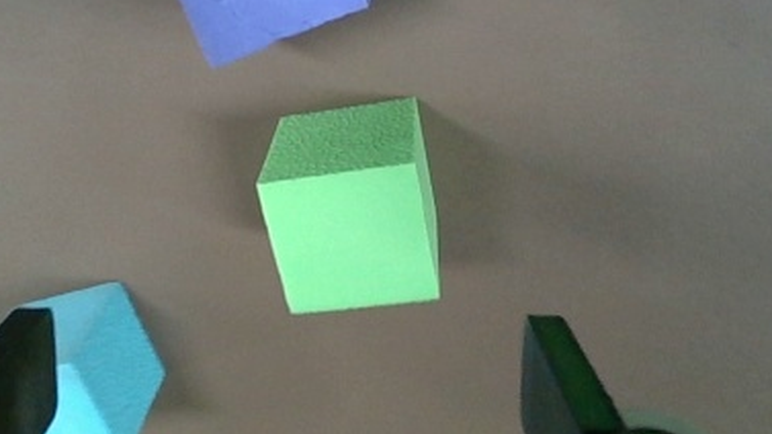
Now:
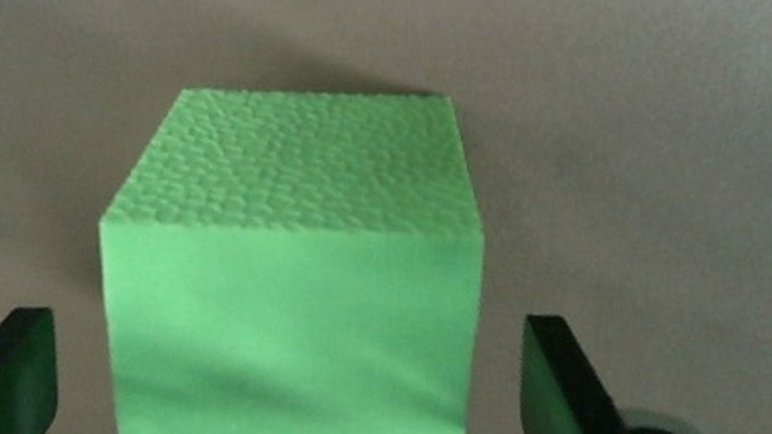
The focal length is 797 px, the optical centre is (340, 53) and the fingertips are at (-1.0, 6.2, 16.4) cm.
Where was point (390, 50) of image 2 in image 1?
[380, 79]
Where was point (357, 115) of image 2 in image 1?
[367, 116]
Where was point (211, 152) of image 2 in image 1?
[298, 146]
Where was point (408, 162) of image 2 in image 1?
[387, 135]
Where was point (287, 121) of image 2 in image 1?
[333, 125]
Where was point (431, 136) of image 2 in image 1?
[401, 120]
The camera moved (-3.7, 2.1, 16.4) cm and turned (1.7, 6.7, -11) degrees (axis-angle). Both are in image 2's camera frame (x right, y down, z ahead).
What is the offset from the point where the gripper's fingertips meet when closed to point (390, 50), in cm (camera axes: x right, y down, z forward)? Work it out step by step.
Match in image 1: (380, 79)
Lens distortion: small
Without the rotation = (380, 79) rotated by (-1.7, -6.7, 11) degrees = (279, 101)
Shift in x = 279 − 390 = -111 px
Pixels from centre = 279 − 340 = -61 px
Depth = (focal length × move right − pixels from centre × move ahead) / shift = (797 × (-3.7) − (-61) × 16.4) / (-111) = (-2948.9 − (-1000.4)) / (-111) = -1948.5 / (-111) = 17.6 cm
Right of the camera = (x − centre x) × depth / focal length = (390 − 340) × 17.6 / 797 = 1.1 cm
Down from the camera = (y − centre y) × depth / focal length = (50 − 53) × 17.6 / 797 = -0.1 cm
From the fingertips = (right, down, depth) − fingertips = (1.1, -0.1, 17.6) − (-1.0, 6.2, 16.4) = (2.1, -6.3, 1.2) cm
Is that point where the fingertips would close? no
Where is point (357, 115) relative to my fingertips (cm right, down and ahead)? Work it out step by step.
Match in image 1: (367, 116)
Lens distortion: small
Without the rotation = (367, 116) rotated by (-1.7, -6.7, 11) degrees = (259, 135)
Shift in x = 259 − 357 = -98 px
Pixels from centre = 259 − 340 = -81 px
Depth = (focal length × move right − pixels from centre × move ahead) / shift = (797 × (-3.7) − (-81) × 16.4) / (-98) = (-2948.9 − (-1328.4)) / (-98) = -1620.5 / (-98) = 16.5 cm
Right of the camera = (x − centre x) × depth / focal length = (357 − 340) × 16.5 / 797 = 0.4 cm
Down from the camera = (y − centre y) × depth / focal length = (115 − 53) × 16.5 / 797 = 1.3 cm
From the fingertips = (right, down, depth) − fingertips = (0.4, 1.3, 16.5) − (-1.0, 6.2, 16.4) = (1.4, -4.9, 0.1) cm
Is that point where the fingertips would close? no
